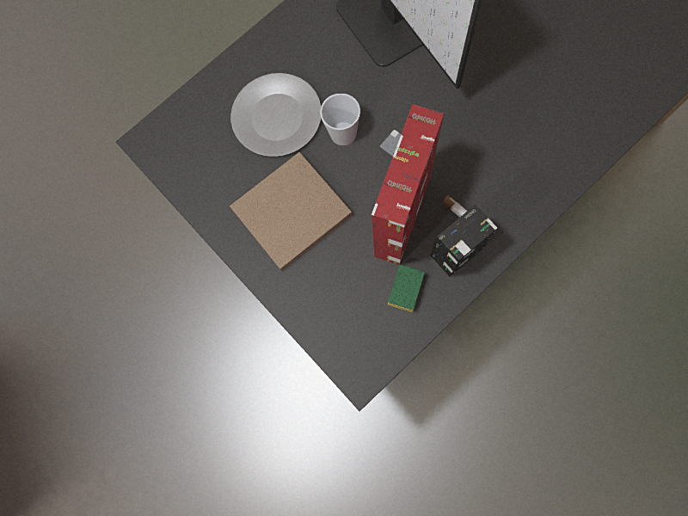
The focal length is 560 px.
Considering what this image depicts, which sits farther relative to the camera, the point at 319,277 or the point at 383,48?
the point at 383,48

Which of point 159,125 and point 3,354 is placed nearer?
point 159,125

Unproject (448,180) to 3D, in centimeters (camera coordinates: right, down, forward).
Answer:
(23.5, -17.5, 125.0)

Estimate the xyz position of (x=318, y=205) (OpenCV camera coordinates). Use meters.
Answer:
(-0.056, -0.115, 1.226)

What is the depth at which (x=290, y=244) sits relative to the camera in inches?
47.62

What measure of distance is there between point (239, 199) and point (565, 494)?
129.7 cm

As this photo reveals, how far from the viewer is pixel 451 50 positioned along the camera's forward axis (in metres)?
1.120

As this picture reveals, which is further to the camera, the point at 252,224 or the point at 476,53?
the point at 476,53

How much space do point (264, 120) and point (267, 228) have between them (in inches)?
10.83

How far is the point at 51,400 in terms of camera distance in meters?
1.836

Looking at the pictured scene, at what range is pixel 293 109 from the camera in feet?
4.311

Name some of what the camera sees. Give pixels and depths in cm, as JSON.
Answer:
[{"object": "sponge", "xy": [406, 288], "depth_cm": 116.2}, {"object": "box", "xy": [291, 211], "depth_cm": 122.8}, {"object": "cup", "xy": [340, 117], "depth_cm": 127.9}]

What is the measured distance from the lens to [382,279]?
3.959 feet

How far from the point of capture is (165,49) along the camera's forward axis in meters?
2.125

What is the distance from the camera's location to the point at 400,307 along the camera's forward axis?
1170mm

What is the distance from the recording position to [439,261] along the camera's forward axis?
1.173 metres

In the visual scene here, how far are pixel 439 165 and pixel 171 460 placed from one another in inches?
49.24

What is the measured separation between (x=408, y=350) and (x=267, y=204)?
0.445 metres
